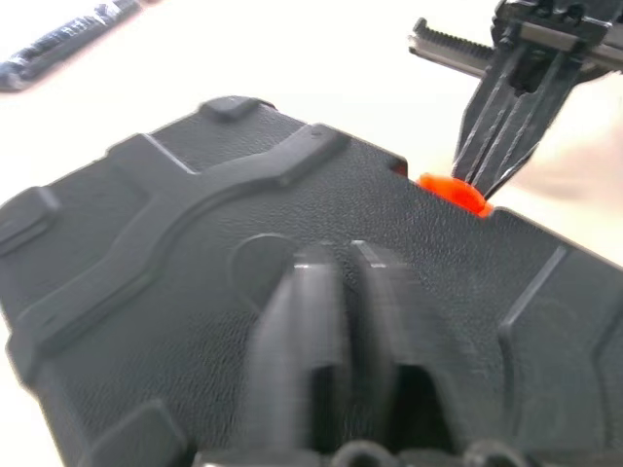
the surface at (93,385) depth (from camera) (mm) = 92
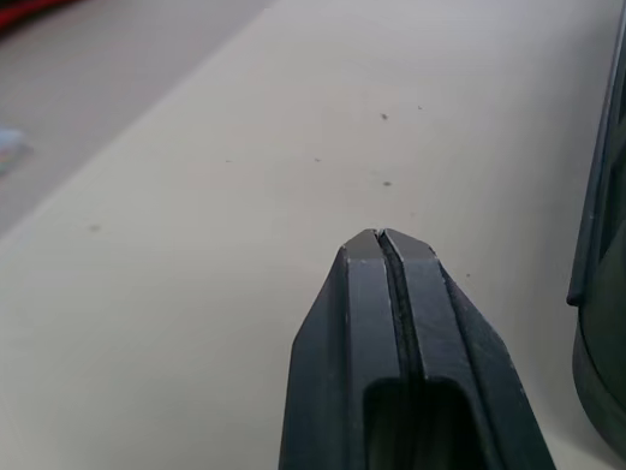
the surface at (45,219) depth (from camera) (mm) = 215
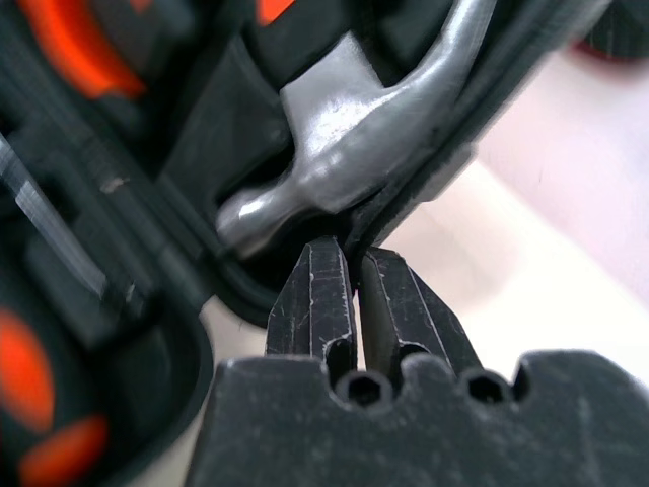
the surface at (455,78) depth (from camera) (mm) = 85
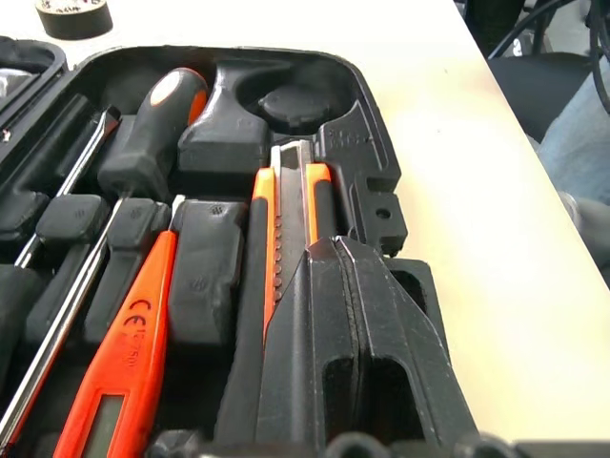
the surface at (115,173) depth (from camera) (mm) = 133
